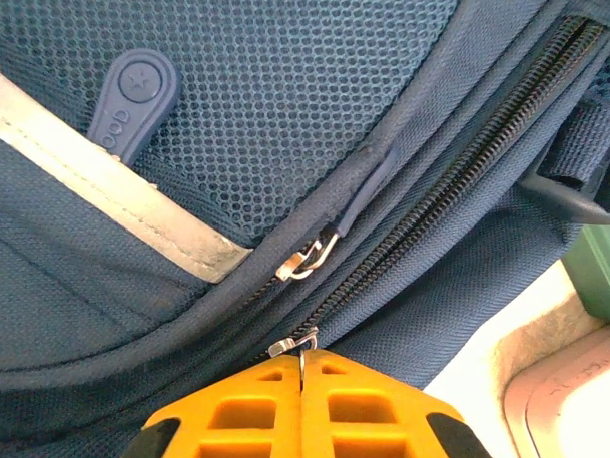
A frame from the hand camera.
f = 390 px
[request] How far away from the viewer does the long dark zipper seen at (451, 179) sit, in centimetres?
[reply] It's roughly 10.1 centimetres from the lens.
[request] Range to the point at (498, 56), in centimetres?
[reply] Around 10.0 centimetres.
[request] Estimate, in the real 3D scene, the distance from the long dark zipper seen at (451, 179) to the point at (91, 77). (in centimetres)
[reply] approx 8.8 centimetres
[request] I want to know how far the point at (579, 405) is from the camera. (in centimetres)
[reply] Approximately 14.3 centimetres.
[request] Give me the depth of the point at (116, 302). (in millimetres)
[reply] Around 88 millimetres.
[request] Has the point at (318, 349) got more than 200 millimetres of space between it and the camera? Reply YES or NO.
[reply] NO
